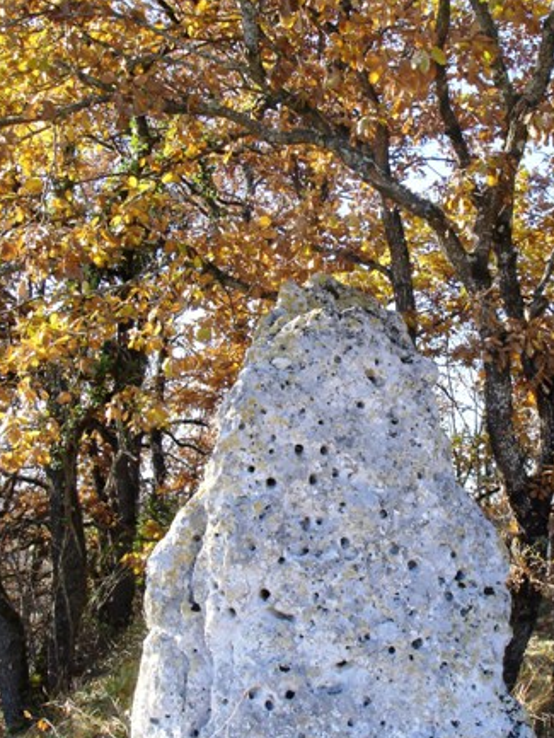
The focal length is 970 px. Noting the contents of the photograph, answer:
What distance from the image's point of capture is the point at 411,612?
14.6ft

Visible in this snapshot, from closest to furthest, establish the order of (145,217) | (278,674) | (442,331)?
(278,674)
(145,217)
(442,331)

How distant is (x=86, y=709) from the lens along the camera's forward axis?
27.5 ft

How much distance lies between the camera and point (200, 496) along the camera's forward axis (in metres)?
4.80

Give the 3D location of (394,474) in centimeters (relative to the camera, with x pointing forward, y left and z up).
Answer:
(462, -57, -51)

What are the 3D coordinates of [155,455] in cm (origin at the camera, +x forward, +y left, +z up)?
(1241, 154, -111)

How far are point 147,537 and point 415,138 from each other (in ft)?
15.2

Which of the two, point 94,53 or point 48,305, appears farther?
point 48,305

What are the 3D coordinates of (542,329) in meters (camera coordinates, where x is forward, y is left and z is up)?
(5.45, -1.52, 0.22)

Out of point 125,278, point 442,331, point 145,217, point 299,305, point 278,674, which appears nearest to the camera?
point 278,674

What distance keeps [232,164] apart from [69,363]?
2.93 metres

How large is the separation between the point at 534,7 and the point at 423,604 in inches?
152

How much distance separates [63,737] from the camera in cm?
795

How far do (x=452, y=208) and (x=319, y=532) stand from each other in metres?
3.16

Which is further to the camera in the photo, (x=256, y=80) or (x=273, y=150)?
(x=273, y=150)

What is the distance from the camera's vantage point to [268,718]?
4247mm

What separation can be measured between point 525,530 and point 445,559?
1799mm

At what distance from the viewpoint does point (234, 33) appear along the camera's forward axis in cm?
755

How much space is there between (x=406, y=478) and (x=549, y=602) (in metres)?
6.00

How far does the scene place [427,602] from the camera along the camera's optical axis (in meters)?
4.47

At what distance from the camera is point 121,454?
36.9ft

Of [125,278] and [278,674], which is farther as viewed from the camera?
[125,278]

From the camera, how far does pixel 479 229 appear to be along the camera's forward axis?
20.6 ft
